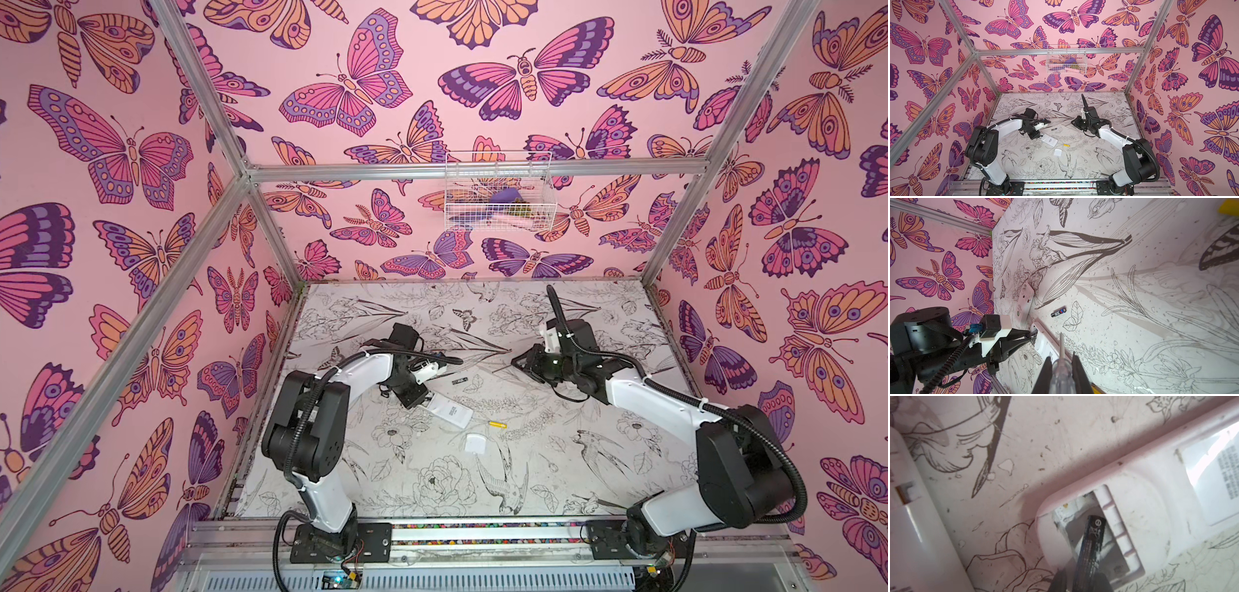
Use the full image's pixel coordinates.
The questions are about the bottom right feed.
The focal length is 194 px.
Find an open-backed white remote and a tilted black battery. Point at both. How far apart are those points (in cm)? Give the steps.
Open-backed white remote: at (1187, 484), depth: about 9.5 cm
Tilted black battery: at (1088, 561), depth: about 9.5 cm
Offset in the image plane: about 6.1 cm
Depth offset = 9.5 - 9.5 = 0.0 cm
Total distance = sqrt(offset in the image plane^2 + depth offset^2) = sqrt(6.1^2 + 0.0^2) = 6.1 cm
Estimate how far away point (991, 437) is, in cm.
9.7
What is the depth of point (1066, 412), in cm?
9.8
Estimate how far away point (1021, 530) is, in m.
0.107
